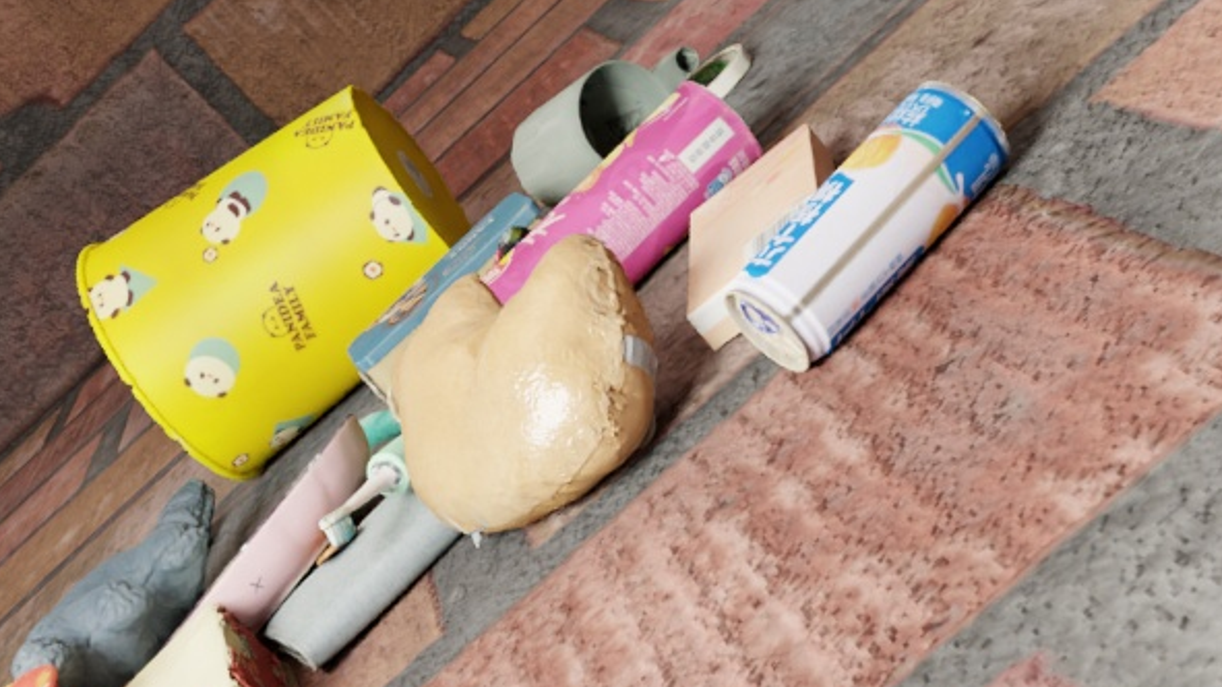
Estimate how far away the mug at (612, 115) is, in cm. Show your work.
Edge pixels: (529, 196), (687, 49)
True span ≈ 15.8 cm
Span in the image = √((687 − 529)² + (196 − 49)²) = 216 px
Focal length ≈ 1900 px
Distance = focal length × true span / span in the image = 1900 × 15.8 / 216 = 139.0 cm
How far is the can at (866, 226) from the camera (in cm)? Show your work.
Edge pixels: (985, 107), (750, 342)
True span ≈ 14.7 cm
Span in the image = √((985 − 750)² + (342 − 107)²) = 332 px
Distance = focal length × true span / span in the image = 1900 × 14.7 / 332 = 84.1 cm
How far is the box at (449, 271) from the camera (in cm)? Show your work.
Edge pixels: (520, 192), (363, 381)
True span ≈ 17.2 cm
Span in the image = √((520 − 363)² + (381 − 192)²) = 246 px
Distance = focal length × true span / span in the image = 1900 × 17.2 / 246 = 132.8 cm
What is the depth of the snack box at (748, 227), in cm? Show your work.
Edge pixels: (809, 124), (695, 329)
True span ≈ 12.3 cm
Span in the image = √((809 − 695)² + (329 − 124)²) = 235 px
Distance = focal length × true span / span in the image = 1900 × 12.3 / 235 = 99.4 cm
